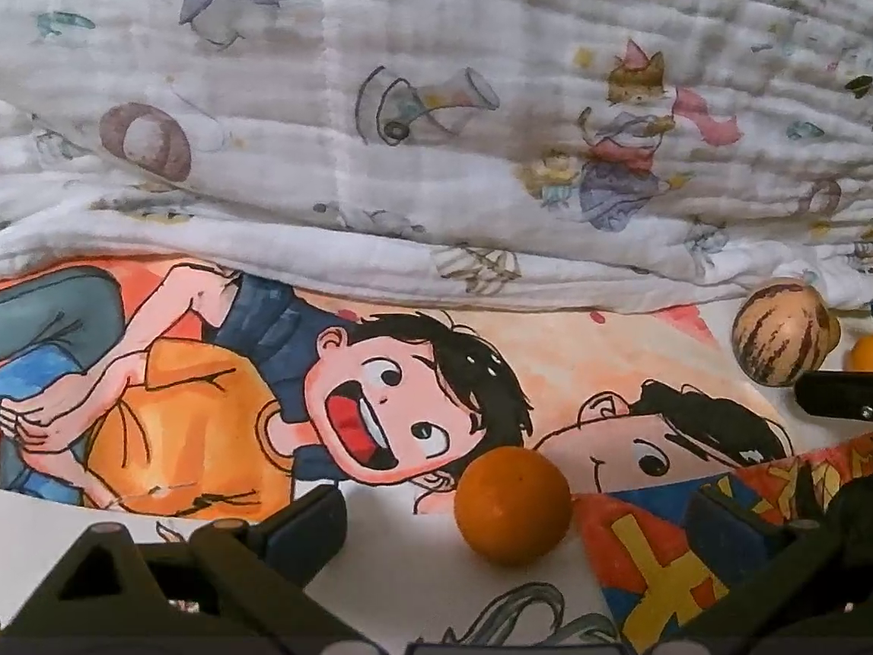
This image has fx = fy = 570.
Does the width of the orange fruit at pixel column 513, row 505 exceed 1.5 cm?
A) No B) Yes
B)
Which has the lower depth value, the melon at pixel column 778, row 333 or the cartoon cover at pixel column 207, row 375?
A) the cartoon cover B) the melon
A)
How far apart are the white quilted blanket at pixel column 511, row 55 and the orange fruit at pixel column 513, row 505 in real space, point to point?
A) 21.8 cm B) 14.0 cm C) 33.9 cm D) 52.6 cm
B)
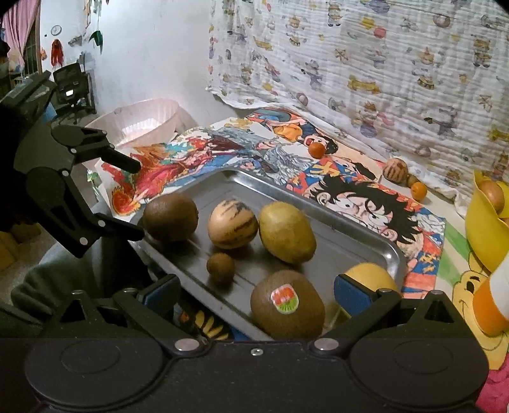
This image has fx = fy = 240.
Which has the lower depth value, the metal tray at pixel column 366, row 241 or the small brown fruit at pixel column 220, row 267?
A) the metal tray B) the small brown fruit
B)
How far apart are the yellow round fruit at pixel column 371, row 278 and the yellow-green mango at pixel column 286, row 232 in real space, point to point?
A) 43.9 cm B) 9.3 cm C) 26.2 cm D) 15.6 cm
B)
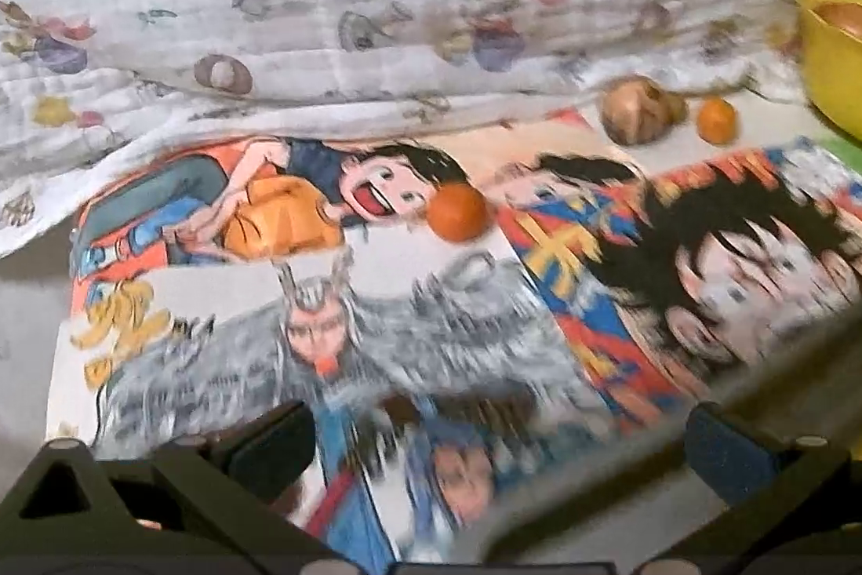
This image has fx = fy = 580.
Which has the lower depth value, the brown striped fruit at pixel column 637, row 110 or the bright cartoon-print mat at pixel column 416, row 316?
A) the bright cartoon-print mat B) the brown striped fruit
A)
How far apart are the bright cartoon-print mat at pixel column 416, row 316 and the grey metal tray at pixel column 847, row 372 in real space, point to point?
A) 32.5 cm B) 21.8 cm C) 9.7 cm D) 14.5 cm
B)
